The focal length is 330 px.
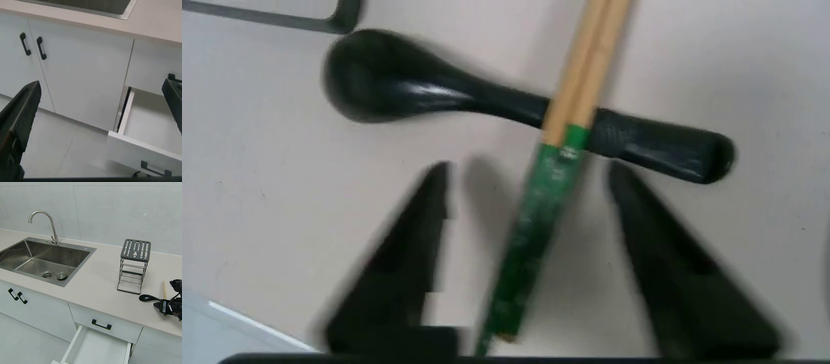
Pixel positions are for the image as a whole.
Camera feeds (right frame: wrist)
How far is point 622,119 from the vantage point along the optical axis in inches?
5.38

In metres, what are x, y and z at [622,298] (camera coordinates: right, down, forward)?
(0.054, 0.053, 0.150)

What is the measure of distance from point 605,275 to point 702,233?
47 millimetres

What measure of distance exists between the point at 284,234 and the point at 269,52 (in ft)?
0.341

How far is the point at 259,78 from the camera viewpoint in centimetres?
18.9

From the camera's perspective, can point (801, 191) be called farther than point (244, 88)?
No

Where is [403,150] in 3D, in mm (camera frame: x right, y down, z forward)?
(-52, -16, 171)

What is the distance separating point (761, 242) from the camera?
14.2cm

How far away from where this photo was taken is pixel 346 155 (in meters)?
0.177

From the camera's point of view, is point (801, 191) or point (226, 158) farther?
point (226, 158)

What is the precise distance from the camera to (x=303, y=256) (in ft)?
0.589

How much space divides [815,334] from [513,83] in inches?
6.64

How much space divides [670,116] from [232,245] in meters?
0.243

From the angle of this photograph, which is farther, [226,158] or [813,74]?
[226,158]

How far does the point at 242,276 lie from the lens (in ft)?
0.617

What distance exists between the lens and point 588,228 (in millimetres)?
153

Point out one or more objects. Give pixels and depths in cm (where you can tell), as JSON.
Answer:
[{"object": "chopsticks", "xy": [576, 96], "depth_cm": 12.5}, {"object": "spoon", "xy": [415, 83]}]

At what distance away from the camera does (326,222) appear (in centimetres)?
17.8
